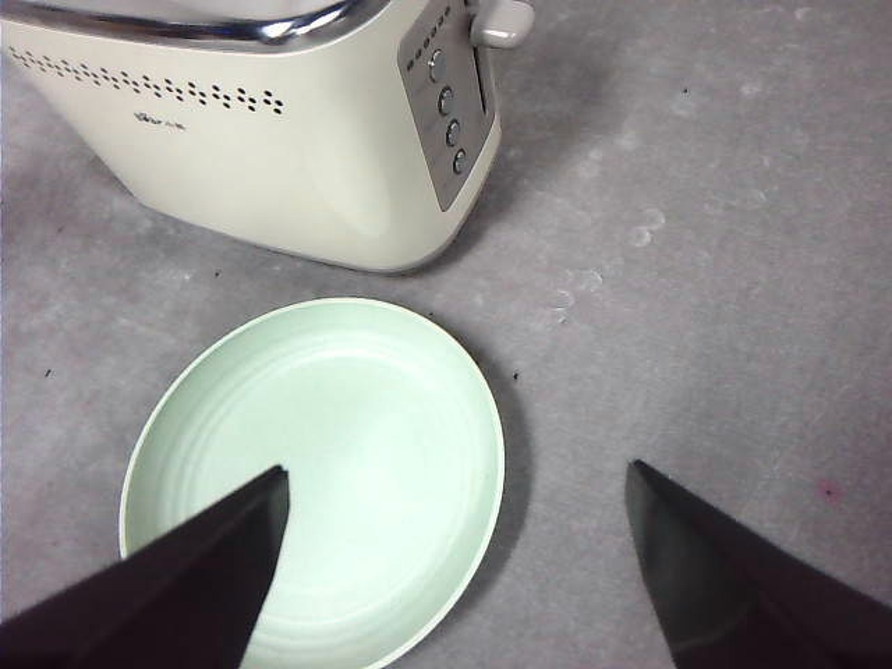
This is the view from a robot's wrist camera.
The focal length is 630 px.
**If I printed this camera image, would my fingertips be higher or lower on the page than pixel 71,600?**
higher

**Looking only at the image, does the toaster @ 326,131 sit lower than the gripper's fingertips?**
no

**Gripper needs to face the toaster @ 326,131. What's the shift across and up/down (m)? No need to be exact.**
0.06 to the left / 0.05 up

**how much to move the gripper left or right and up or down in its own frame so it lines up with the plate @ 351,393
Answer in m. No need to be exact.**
0.06 to the left / 0.09 down

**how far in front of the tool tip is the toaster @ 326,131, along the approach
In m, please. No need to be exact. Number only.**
0.19

